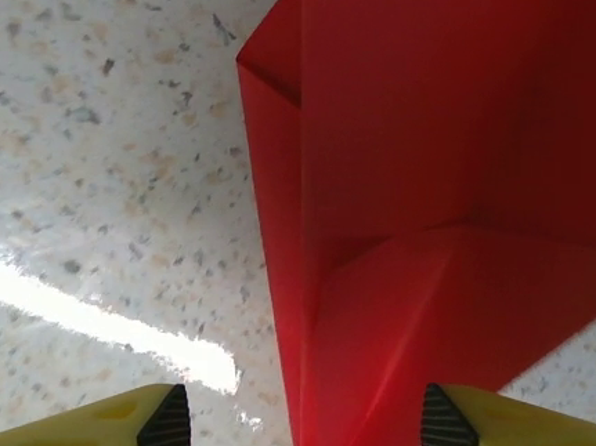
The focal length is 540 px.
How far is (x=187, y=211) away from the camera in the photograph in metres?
0.130

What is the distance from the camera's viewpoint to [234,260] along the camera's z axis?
0.135 metres

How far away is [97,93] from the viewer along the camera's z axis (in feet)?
0.388

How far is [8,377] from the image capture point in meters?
0.137

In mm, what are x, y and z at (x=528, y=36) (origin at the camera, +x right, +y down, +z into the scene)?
(48, -39, 112)

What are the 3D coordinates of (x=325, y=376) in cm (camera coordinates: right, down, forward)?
(0.7, 3.7, 13.2)

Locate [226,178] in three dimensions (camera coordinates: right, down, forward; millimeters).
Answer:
(-17, -11, 128)

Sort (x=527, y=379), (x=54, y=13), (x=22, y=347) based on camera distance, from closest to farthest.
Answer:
(x=54, y=13)
(x=22, y=347)
(x=527, y=379)

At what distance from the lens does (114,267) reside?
13.2 centimetres

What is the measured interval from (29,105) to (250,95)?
4.8 centimetres

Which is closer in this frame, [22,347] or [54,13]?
[54,13]

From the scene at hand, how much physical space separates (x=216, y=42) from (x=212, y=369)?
0.083 metres

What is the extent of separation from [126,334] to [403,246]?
0.239 feet

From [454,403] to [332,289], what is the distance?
4.8 centimetres

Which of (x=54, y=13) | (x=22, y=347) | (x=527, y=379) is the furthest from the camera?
(x=527, y=379)

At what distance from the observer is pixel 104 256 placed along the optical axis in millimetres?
130

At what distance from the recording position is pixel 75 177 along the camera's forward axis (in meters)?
0.123

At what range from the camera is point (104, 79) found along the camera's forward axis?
0.386 feet

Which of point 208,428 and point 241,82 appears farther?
point 208,428

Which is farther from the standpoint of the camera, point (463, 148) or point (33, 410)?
point (33, 410)

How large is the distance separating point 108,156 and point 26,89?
0.022 meters

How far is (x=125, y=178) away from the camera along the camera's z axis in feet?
0.410
